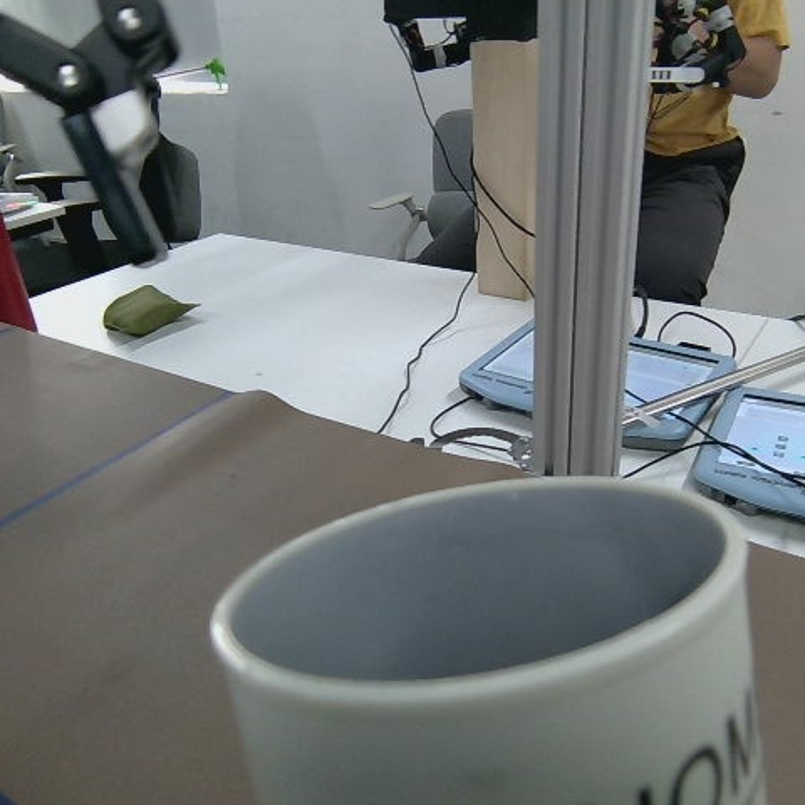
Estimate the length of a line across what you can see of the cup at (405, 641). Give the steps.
Physical size: about 8.0 cm
Edge pixels: (213, 641), (748, 641)
Size in the image = 748 - 213 = 535 px
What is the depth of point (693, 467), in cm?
82.0
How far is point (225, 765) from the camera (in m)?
0.419
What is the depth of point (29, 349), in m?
0.942
